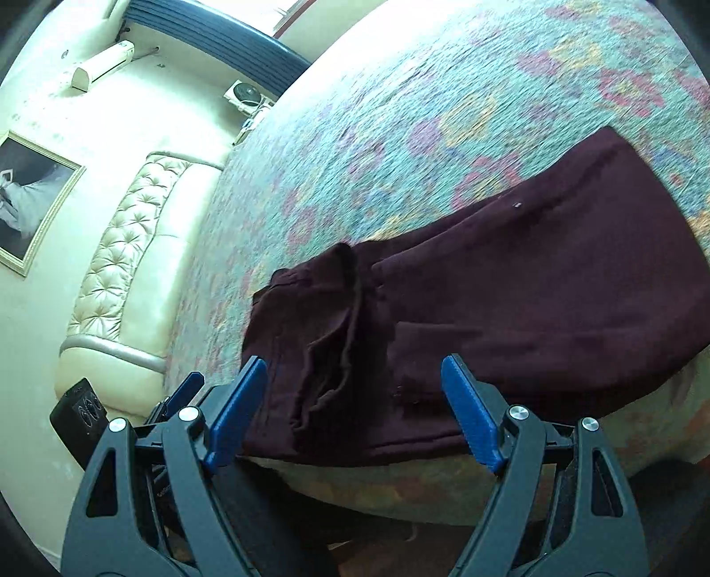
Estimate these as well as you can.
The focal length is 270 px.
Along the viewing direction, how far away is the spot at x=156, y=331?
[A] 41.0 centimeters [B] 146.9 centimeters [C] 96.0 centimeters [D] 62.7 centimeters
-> [C] 96.0 centimeters
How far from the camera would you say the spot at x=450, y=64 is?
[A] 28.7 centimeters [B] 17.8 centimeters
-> [A] 28.7 centimeters
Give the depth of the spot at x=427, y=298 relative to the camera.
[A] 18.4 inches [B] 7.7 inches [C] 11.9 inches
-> [B] 7.7 inches
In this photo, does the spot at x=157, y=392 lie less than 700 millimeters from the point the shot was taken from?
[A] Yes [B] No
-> [B] No
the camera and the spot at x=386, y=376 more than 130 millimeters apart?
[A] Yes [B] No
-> [A] Yes
